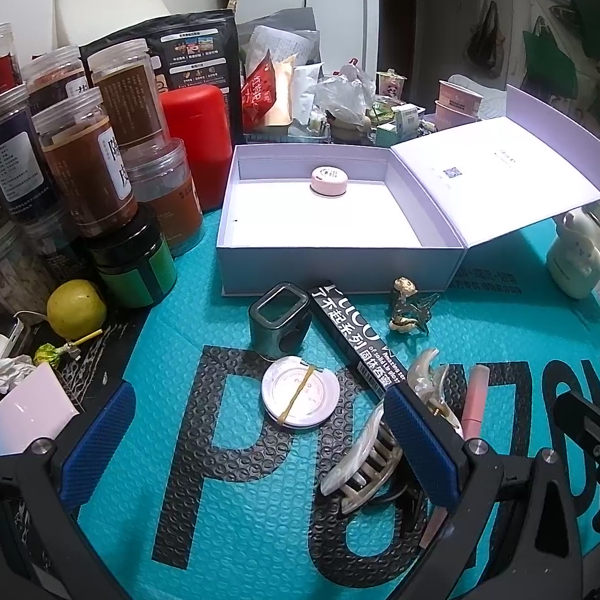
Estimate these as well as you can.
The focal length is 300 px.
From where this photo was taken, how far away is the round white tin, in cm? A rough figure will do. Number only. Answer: 20
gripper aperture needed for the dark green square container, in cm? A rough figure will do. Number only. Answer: 5
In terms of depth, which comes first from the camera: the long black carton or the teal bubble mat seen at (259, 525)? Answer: teal bubble mat
